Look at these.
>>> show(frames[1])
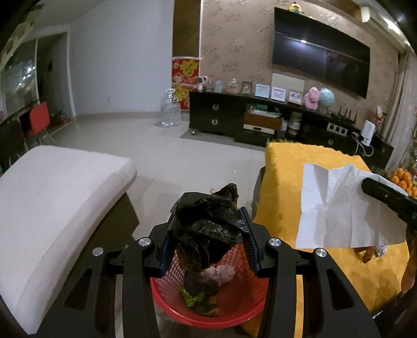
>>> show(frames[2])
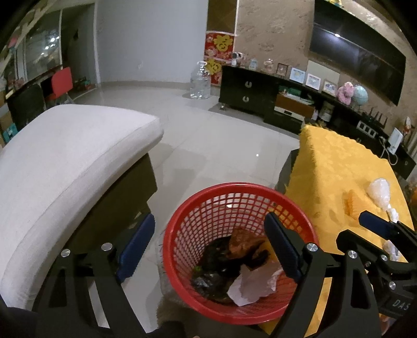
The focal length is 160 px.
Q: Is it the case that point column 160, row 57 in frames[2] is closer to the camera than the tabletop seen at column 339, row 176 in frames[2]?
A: No
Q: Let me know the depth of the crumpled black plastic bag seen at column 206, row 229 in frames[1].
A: 0.3 ft
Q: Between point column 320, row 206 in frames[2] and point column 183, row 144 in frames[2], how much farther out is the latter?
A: 2.5 ft
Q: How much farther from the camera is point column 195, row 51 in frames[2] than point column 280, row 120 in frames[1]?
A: 0.7 ft
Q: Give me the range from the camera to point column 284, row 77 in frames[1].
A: 4.4 ft
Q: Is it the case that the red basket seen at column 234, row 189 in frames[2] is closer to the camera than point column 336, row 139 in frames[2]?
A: Yes
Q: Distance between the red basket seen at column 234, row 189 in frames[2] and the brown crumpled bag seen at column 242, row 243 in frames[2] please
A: 0.3 ft
